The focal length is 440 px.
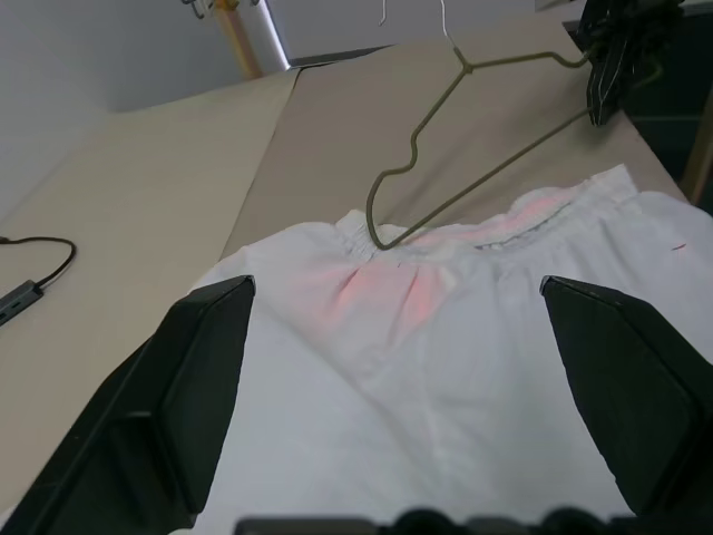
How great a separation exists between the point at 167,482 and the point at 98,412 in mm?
15

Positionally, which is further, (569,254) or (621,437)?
(569,254)

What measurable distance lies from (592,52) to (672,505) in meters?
0.42

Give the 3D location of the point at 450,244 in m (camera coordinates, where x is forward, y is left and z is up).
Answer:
(0.335, -0.072, 0.018)

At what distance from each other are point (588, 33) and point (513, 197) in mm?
161

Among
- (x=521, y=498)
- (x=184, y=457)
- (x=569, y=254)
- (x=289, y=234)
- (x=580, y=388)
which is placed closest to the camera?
(x=184, y=457)

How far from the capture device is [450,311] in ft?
0.94

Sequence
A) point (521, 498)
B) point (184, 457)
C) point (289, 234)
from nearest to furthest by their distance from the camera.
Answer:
point (184, 457)
point (521, 498)
point (289, 234)

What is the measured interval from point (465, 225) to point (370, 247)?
79 millimetres

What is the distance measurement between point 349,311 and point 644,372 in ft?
0.84

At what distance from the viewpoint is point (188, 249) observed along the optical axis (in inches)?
18.63

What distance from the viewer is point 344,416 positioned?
255 mm

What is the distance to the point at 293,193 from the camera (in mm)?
491

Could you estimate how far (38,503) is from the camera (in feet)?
0.17

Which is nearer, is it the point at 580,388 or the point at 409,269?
the point at 580,388

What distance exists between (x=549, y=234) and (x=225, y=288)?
263 mm

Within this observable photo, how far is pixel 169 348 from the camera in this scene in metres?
0.07

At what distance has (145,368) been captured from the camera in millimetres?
65

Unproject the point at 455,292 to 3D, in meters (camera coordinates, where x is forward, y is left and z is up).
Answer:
(0.298, -0.067, -0.016)

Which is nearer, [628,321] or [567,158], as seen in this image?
[628,321]

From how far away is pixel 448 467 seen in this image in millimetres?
223

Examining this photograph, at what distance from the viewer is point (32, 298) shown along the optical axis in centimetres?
48.4

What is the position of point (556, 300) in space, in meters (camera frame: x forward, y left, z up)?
(0.101, -0.046, -0.007)
